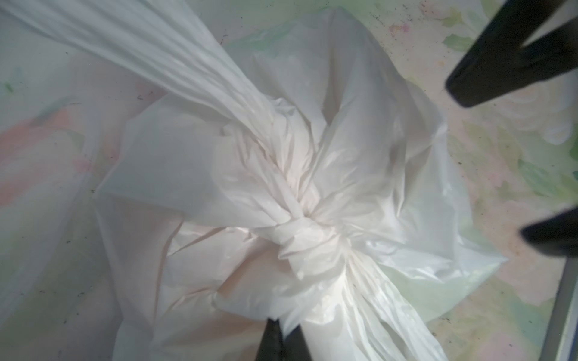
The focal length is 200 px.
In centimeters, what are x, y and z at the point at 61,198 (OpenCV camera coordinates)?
(-22.2, 0.0, 20.4)

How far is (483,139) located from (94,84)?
0.455 metres

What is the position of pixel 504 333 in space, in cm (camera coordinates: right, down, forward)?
(20.3, 11.4, 18.3)

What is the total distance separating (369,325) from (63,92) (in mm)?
373

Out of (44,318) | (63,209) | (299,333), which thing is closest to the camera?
(299,333)

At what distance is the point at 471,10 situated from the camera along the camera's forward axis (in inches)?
11.02

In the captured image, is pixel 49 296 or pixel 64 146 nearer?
pixel 49 296

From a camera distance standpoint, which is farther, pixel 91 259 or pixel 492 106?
pixel 492 106

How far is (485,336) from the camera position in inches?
7.15

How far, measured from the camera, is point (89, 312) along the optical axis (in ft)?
0.590

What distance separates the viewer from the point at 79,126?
224mm

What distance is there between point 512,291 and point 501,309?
2.0 centimetres

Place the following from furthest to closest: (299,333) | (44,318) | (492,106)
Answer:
(492,106)
(44,318)
(299,333)

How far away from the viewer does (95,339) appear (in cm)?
17.5

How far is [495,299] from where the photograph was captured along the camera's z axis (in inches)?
7.45

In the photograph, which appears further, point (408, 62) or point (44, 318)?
point (408, 62)

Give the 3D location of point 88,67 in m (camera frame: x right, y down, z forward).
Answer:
(-0.231, -0.146, 0.242)

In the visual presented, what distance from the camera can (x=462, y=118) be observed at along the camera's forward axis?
0.779 ft

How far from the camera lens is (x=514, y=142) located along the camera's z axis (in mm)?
232

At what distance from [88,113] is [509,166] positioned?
47.4cm

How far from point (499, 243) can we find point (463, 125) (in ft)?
0.412

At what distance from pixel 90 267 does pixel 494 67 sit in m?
0.301

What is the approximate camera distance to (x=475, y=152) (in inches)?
8.95
